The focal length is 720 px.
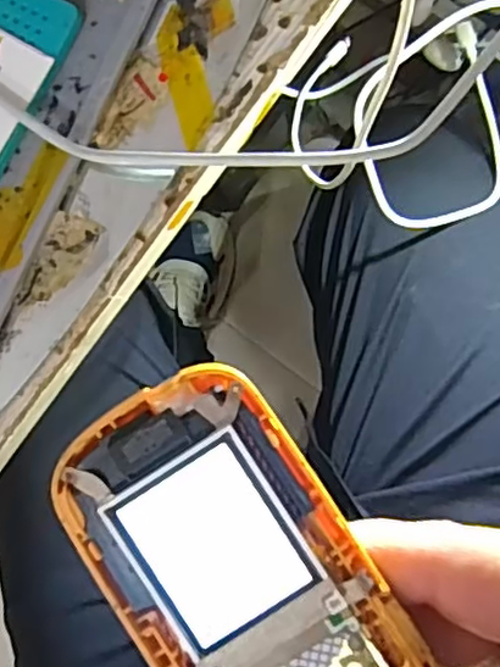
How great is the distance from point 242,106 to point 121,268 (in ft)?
0.185

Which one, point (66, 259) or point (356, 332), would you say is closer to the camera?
point (66, 259)

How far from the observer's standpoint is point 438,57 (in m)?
0.501

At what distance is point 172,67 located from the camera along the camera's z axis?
19.0 cm

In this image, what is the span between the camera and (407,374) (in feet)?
1.446

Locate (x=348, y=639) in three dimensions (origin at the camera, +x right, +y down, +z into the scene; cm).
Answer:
(2.1, 6.7, 17.6)

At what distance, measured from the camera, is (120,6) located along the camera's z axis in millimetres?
186

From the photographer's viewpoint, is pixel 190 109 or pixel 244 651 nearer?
pixel 244 651

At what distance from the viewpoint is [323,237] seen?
20.22 inches

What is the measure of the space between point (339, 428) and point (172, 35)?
320 millimetres

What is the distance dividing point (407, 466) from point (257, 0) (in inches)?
11.90

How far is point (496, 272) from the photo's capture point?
43.4cm

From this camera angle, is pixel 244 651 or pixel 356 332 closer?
pixel 244 651

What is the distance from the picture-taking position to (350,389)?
18.41 inches

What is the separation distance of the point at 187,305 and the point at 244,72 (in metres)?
0.645

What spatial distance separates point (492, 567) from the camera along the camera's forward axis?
17.3 cm

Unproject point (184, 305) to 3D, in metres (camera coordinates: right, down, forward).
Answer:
(-0.077, -0.034, 0.832)

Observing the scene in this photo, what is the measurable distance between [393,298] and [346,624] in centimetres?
29.9

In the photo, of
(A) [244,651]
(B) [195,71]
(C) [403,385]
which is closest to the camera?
(A) [244,651]

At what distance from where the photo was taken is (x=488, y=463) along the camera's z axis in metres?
0.412

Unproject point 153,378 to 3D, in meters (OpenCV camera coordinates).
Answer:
(-0.062, 0.027, 0.458)

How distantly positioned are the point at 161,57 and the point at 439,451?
0.300 meters

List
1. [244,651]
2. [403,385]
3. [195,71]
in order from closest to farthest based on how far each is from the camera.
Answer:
1. [244,651]
2. [195,71]
3. [403,385]
